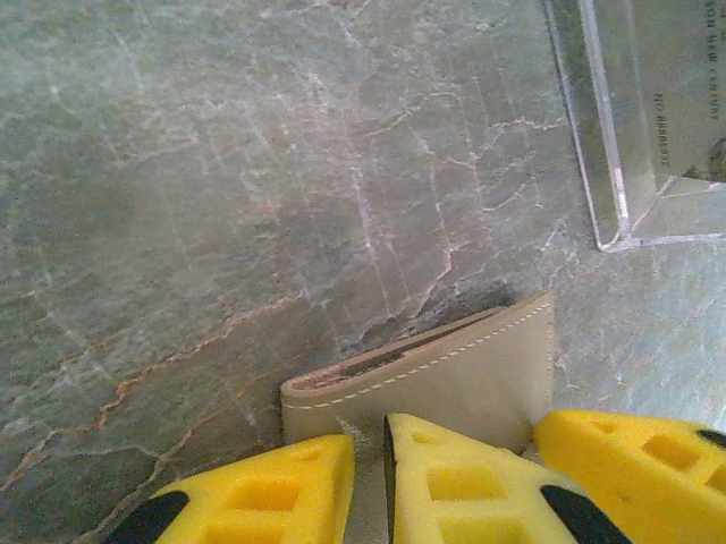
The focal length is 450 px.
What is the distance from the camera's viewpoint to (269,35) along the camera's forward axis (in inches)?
3.04

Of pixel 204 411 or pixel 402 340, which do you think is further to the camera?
pixel 402 340

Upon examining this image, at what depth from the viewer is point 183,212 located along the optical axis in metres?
0.074

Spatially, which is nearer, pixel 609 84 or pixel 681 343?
pixel 609 84

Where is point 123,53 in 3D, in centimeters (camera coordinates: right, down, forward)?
(-3.5, -3.3, 6.5)

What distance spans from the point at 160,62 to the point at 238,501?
6.8cm

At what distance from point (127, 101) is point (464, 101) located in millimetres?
73

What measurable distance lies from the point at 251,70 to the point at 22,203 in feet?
0.134

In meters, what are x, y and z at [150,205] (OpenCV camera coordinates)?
(-0.033, -0.011, 0.071)

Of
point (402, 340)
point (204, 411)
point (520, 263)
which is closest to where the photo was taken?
point (204, 411)

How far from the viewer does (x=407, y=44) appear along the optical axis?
9.4 centimetres

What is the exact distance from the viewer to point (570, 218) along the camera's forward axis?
0.459 feet

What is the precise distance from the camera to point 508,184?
120 mm

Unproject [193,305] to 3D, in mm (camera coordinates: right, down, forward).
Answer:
(-29, 6, 78)

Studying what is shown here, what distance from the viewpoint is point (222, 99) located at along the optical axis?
0.075m

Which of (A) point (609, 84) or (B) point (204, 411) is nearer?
(B) point (204, 411)

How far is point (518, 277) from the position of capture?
0.130 m

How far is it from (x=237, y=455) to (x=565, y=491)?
5.9cm

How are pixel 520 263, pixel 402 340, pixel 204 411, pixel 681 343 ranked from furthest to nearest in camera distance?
1. pixel 681 343
2. pixel 520 263
3. pixel 402 340
4. pixel 204 411

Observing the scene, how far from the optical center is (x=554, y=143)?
128 mm

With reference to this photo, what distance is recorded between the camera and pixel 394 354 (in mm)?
102

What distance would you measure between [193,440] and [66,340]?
2.9cm
